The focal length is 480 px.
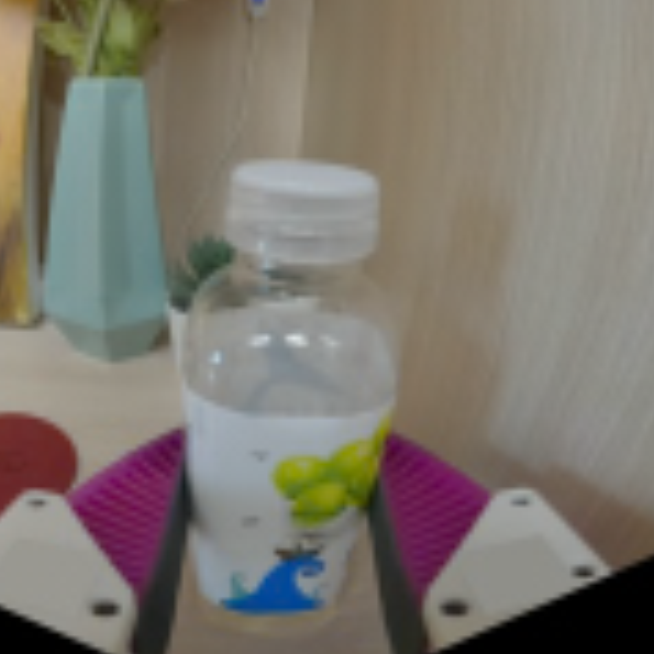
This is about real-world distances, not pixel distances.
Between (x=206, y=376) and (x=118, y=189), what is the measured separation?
0.22m

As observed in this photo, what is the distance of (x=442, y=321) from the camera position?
20.9 centimetres

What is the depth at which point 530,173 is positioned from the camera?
0.475 feet

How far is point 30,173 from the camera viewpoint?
311mm

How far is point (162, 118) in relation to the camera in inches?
15.22

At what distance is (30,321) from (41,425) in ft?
0.42

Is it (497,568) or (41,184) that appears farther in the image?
(41,184)

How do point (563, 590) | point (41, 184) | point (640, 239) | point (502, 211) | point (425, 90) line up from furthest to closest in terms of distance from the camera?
point (41, 184)
point (425, 90)
point (502, 211)
point (640, 239)
point (563, 590)

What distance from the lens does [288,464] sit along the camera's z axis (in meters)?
0.11

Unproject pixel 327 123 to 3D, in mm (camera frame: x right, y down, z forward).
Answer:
(2, -159, 356)

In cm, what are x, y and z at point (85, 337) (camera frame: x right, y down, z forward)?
(-17.2, 1.3, 31.6)

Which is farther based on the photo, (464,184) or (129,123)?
(129,123)

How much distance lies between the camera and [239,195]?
0.10 meters

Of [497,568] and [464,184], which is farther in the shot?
[464,184]

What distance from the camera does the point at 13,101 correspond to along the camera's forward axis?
28.4 centimetres

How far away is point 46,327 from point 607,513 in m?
0.40

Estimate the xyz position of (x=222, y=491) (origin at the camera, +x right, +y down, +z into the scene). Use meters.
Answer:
(-0.026, 0.044, 0.118)

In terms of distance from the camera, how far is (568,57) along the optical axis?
0.12 metres

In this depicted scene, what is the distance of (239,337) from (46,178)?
35.3 cm

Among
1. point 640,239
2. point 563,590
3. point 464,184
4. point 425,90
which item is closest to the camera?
point 563,590

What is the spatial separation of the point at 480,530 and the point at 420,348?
0.14 meters

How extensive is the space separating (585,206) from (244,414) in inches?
4.27

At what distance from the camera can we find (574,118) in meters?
0.12
